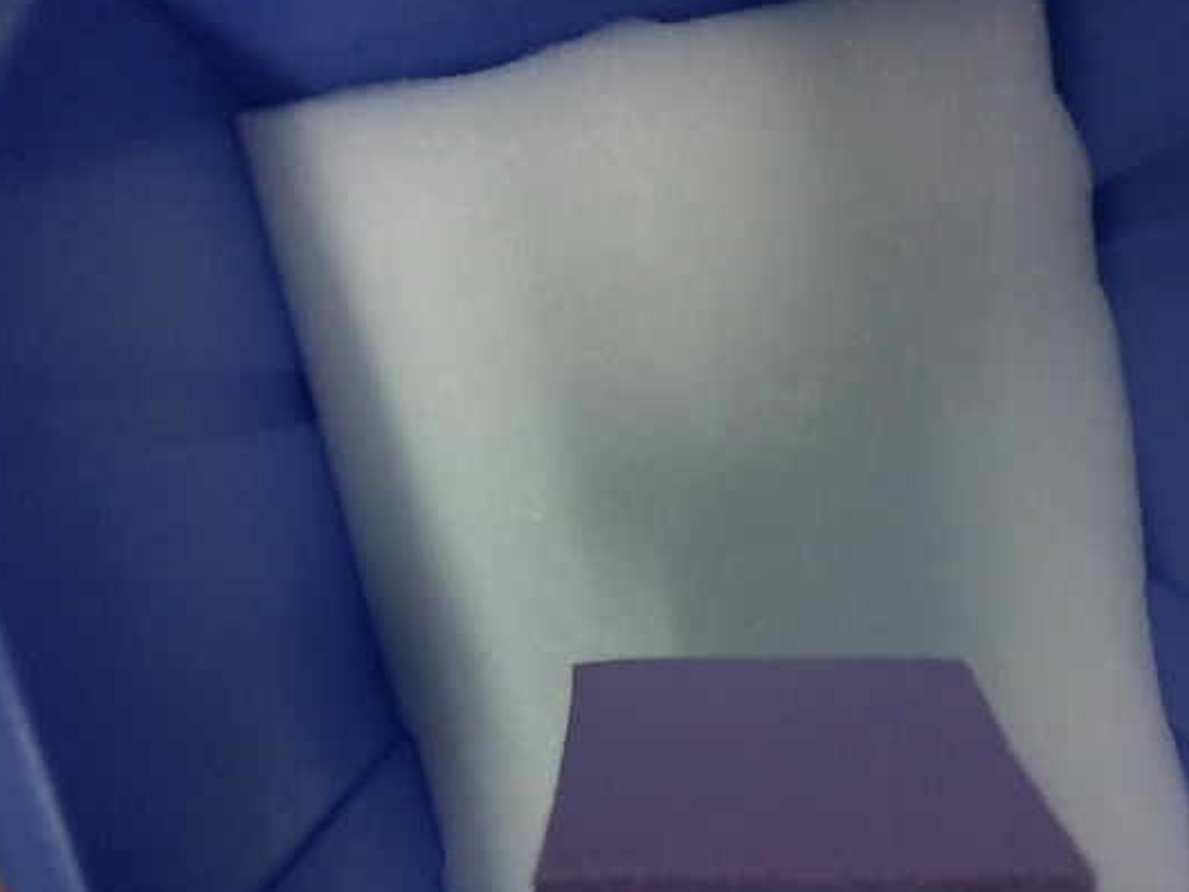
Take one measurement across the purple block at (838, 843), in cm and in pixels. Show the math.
Actual size ≈ 6.4 cm
Opposite edges: (547, 843), (1070, 843)
Apparent size = 1070 - 547 = 523 px
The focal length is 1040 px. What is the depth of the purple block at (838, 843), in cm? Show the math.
Distance = focal length · actual size / apparent size = 1040 · 6.4 / 523 = 12.7 cm
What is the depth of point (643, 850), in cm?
12.8
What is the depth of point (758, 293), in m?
0.221
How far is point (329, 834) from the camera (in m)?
0.196
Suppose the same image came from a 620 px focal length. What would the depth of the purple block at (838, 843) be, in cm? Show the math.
Distance = focal length · actual size / apparent size = 620 · 6.4 / 523 = 7.6 cm
